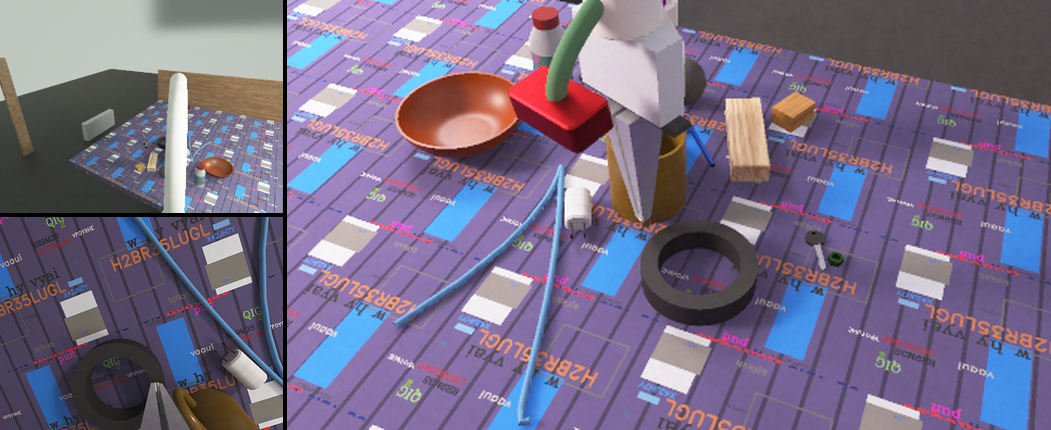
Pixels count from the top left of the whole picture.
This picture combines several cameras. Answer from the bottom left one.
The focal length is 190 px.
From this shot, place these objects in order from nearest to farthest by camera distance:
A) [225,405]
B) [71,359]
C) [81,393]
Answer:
[225,405], [81,393], [71,359]

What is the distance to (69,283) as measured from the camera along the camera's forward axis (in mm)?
221

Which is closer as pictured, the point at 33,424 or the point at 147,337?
the point at 147,337

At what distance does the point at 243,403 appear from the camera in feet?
0.758

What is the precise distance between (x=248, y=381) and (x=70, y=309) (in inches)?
8.70

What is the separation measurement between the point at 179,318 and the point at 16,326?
0.660 feet

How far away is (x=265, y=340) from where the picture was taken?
8.66 inches

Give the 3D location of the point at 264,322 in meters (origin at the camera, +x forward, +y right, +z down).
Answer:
(0.213, 0.141, -0.001)

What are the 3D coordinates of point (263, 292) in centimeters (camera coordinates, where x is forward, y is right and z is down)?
(20.7, 13.6, -3.4)

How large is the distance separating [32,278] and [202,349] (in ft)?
0.725

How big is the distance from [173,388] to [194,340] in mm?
65

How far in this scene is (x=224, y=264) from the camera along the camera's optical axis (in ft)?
0.692

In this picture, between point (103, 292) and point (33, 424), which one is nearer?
point (103, 292)

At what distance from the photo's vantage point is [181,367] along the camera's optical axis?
228 millimetres

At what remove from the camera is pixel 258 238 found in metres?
0.206

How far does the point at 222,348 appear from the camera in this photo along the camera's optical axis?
22.3 cm

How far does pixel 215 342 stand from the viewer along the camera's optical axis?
0.731ft
